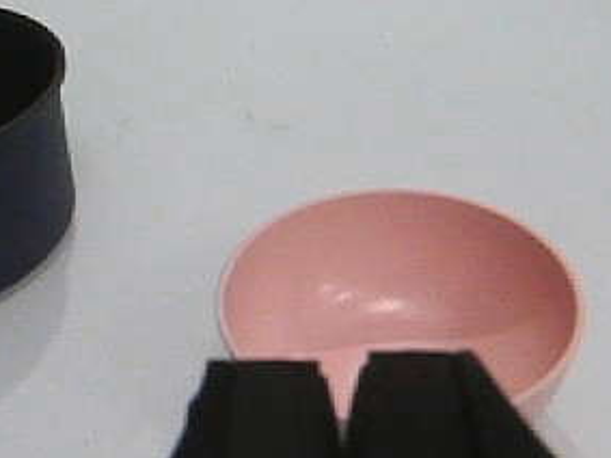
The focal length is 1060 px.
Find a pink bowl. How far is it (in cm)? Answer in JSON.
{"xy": [350, 277], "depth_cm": 45.0}
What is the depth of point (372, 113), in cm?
62.2
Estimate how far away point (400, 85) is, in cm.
65.0
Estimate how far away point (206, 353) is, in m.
0.447
